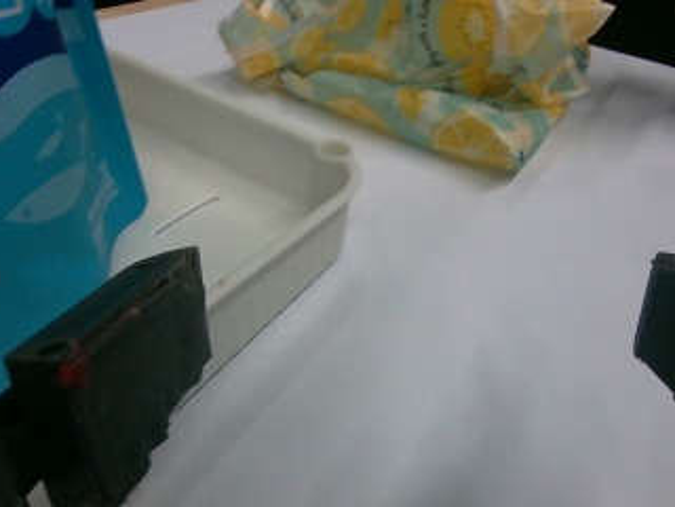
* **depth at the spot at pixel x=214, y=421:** 14.4 cm
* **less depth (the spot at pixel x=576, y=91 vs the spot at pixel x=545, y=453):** the spot at pixel x=545, y=453
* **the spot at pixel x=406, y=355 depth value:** 16.4 cm
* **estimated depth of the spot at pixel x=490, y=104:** 25.9 cm
